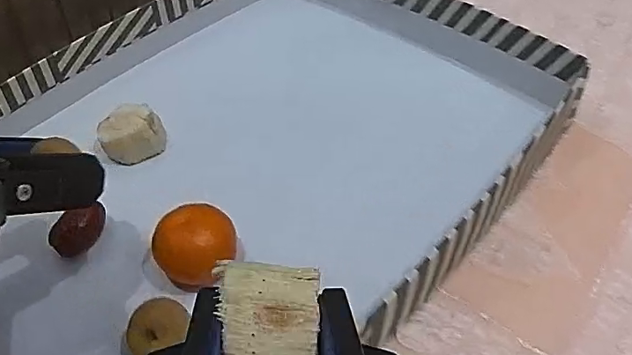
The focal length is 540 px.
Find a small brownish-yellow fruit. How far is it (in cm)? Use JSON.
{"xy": [159, 323], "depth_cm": 17.8}
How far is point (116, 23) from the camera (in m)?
0.301
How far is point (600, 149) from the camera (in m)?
0.240
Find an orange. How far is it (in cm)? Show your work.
Position in the image: (194, 236)
Edge pixels: (164, 272), (223, 213)
Size in the image = √((223 − 164)² + (272 − 213)²) = 83 px
Actual size ≈ 3.1 cm
Distance = focal length × actual size / size in the image = 540 × 3.1 / 83 = 20.2 cm
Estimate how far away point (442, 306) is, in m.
0.193
